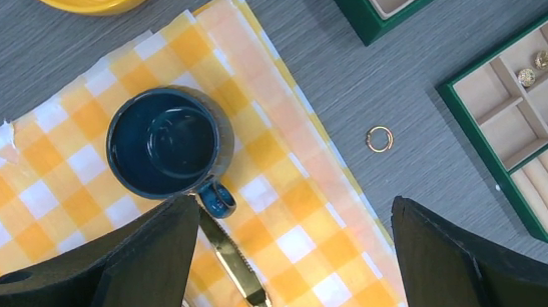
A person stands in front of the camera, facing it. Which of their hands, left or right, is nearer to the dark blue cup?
Right
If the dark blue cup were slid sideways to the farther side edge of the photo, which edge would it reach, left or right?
Right
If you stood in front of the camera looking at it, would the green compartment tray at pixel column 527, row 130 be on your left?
Yes
